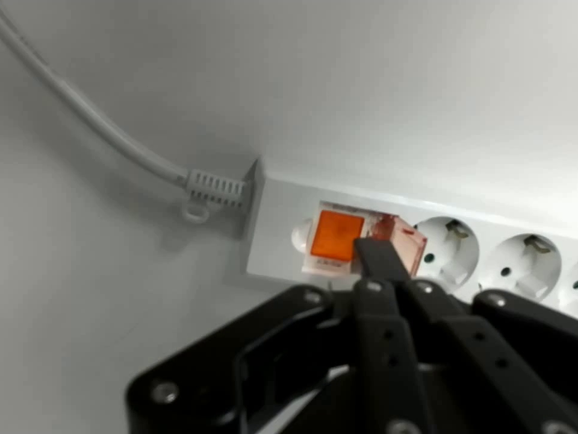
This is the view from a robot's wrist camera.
[request] Which is farther away in this picture, the spot at (565, 146) or the white power strip seen at (275, 240)?
[reply] The spot at (565, 146).
[request] Camera distance of the adapter switch seen at (338, 234)?
[reply] Approximately 19.9 centimetres.
[request] Depth comparison between the spot at (513, 381) and the spot at (356, 298): which is farther?
[reply] The spot at (356, 298).
[request] What's the depth to the spot at (32, 323)?
[reply] Approximately 23.5 centimetres.
